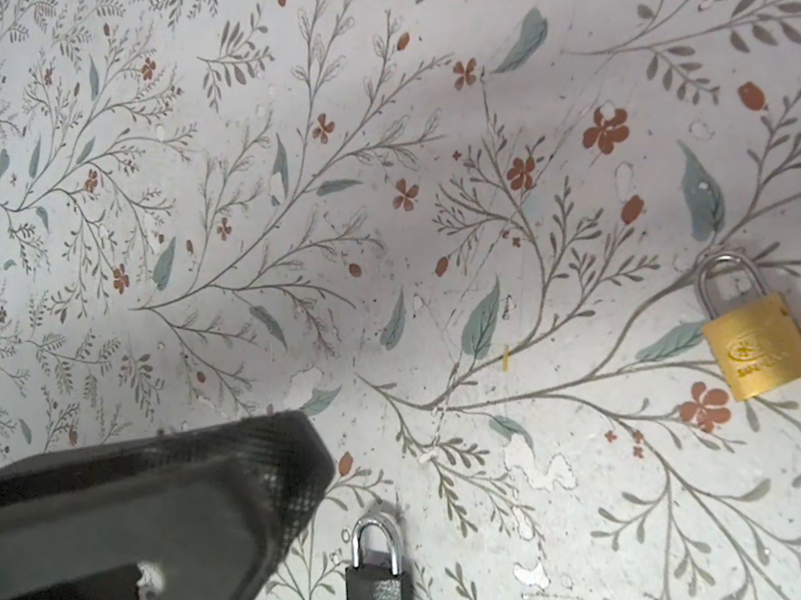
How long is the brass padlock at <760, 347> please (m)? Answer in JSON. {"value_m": 0.044}
